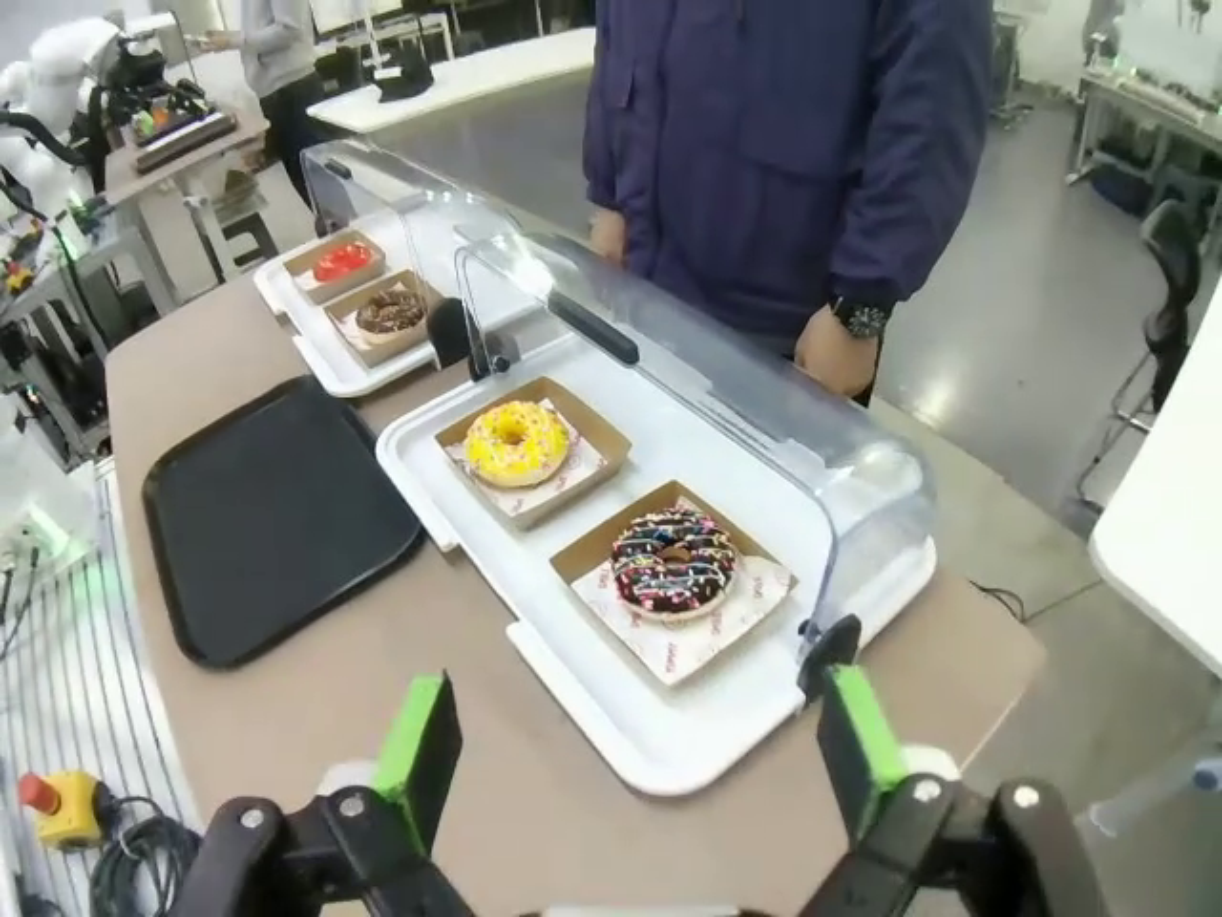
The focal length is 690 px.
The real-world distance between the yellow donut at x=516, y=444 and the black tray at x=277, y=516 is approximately 0.252 meters.
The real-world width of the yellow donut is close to 0.094 meters.
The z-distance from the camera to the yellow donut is 0.636 meters.
